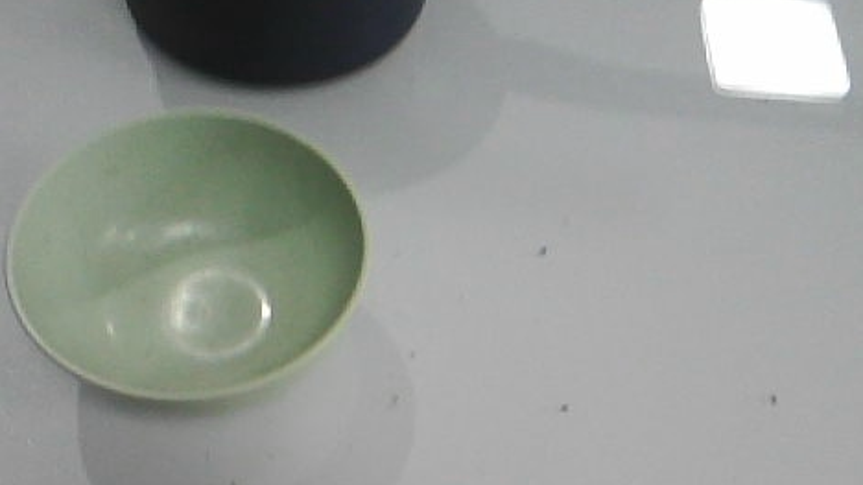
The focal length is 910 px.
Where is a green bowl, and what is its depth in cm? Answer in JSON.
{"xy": [187, 253], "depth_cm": 41.0}
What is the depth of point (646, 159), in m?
0.444
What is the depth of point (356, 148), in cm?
44.2
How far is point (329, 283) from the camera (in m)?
0.373
